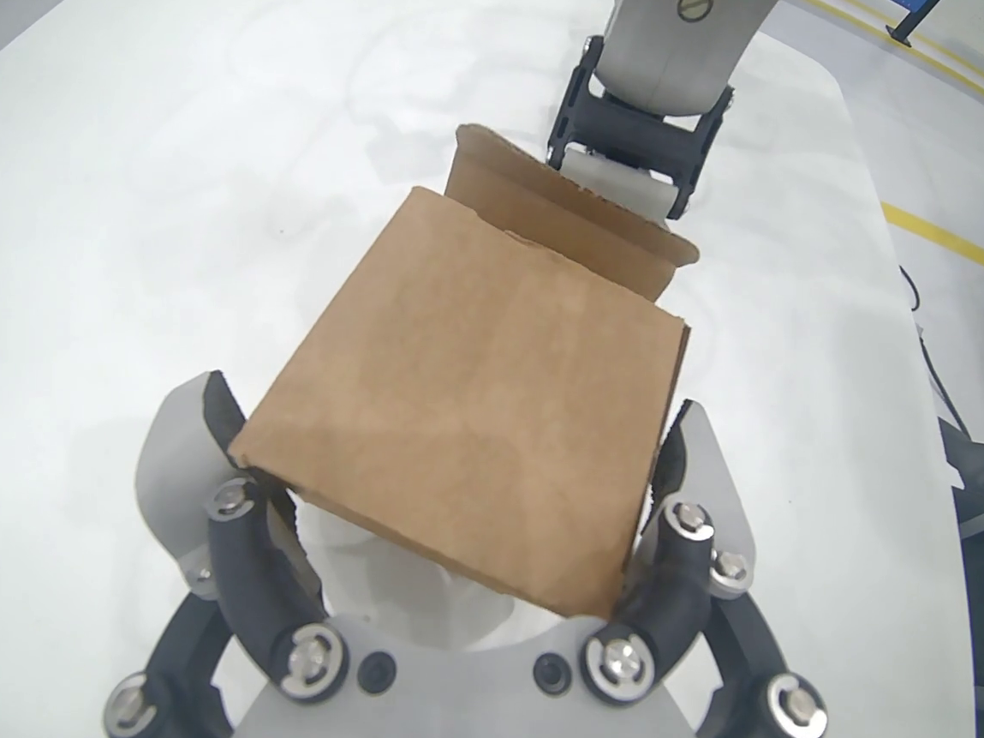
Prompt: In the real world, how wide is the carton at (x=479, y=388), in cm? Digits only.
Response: 9.2

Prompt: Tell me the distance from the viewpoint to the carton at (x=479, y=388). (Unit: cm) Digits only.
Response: 10.2

